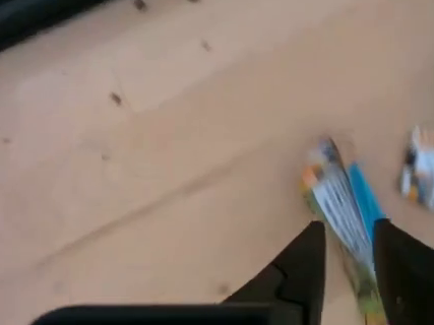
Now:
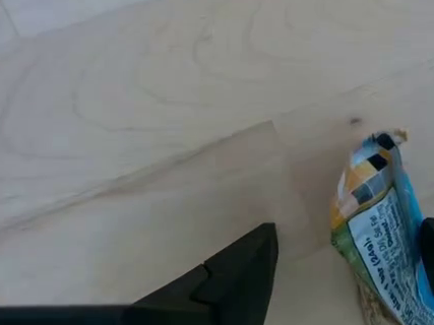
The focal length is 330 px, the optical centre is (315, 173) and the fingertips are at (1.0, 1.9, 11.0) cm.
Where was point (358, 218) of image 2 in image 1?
[318, 188]
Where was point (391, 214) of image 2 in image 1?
[340, 186]
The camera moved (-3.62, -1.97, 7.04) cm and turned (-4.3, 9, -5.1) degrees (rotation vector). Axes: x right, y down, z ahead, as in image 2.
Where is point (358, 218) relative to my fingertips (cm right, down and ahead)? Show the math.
In image 1: (318, 188)
Lens distortion: small
Corrected for the turn = (318, 188) rotated by (4.3, -9, 5.1) degrees = (266, 161)
Parallax in x = 266 − 358 = -92 px
Pixels from centre = 266 − 315 = -49 px
Depth = (focal length × move right − pixels from centre × move ahead) ÷ parallax = (330 × (-3.62) − (-49) × 7.04) ÷ (-92) = (-1194.6 − (-344.96)) ÷ (-92) = -849.64 ÷ (-92) = 9.2 cm
Right of the camera = (x − centre x) × depth ÷ focal length = (358 − 315) × 9.2 ÷ 330 = 1.2 cm
Down from the camera = (y − centre y) × depth ÷ focal length = (218 − 173) × 9.2 ÷ 330 = 1.3 cm
From the fingertips = (right, down, depth) − fingertips = (1.2, 1.3, 9.2) − (1.0, 1.9, 11.0) = (0.2, -0.6, -1.8) cm
Between the fingers? maybe
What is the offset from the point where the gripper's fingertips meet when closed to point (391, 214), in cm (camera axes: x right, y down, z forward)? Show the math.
In image 1: (340, 186)
Lens distortion: small
Corrected for the turn = (340, 186) rotated by (4.3, -9, 5.1) degrees = (288, 161)
Parallax in x = 288 − 391 = -103 px
Pixels from centre = 288 − 315 = -27 px
Depth = (focal length × move right − pixels from centre × move ahead) ÷ parallax = (330 × (-3.62) − (-27) × 7.04) ÷ (-103) = (-1194.6 − (-190.08)) ÷ (-103) = -1004.52 ÷ (-103) = 9.8 cm
Right of the camera = (x − centre x) × depth ÷ focal length = (391 − 315) × 9.8 ÷ 330 = 2.3 cm
Down from the camera = (y − centre y) × depth ÷ focal length = (214 − 173) × 9.8 ÷ 330 = 1.2 cm
From the fingertips = (right, down, depth) − fingertips = (2.3, 1.2, 9.8) − (1.0, 1.9, 11.0) = (1.3, -0.7, -1.2) cm
Between the fingers? maybe
